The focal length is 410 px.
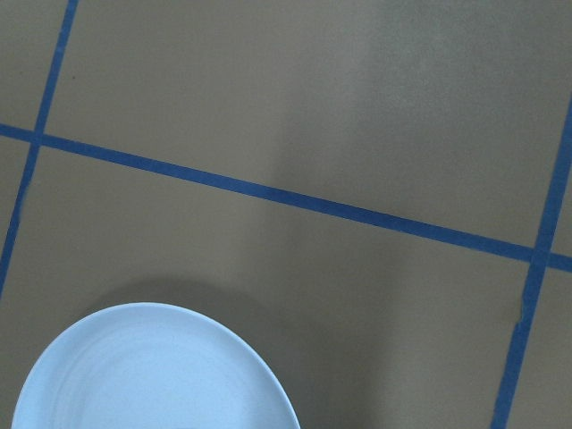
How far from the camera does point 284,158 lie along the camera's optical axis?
310 mm

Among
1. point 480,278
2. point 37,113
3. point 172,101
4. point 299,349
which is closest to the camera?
point 480,278

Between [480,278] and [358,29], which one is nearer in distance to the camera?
[480,278]

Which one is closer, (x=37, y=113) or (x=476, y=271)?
(x=476, y=271)

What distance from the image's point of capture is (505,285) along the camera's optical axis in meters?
0.277

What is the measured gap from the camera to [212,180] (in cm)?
32.0

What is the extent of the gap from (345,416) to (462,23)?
0.290 m

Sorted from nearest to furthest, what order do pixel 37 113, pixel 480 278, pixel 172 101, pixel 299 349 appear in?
1. pixel 480 278
2. pixel 299 349
3. pixel 172 101
4. pixel 37 113

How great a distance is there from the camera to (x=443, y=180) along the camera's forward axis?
0.944ft

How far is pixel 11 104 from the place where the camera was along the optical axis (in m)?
0.358

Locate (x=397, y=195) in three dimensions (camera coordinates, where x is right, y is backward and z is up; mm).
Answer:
(78, -293, 13)

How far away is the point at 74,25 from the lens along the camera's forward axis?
0.350 meters

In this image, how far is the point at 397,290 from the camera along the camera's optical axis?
0.952 feet

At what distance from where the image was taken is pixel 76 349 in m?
0.315

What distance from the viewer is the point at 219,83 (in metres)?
0.322

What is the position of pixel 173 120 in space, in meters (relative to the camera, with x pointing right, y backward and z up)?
(-0.090, -0.328, 0.074)

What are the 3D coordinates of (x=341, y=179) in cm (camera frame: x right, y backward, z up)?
(4.0, -30.1, 2.5)

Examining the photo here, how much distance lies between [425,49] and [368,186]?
0.105 meters

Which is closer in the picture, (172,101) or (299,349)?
(299,349)

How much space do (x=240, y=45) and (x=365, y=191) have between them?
0.149 metres

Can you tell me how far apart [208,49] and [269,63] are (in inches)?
2.03

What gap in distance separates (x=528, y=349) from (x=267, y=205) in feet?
0.665

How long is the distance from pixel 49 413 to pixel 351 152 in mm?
306
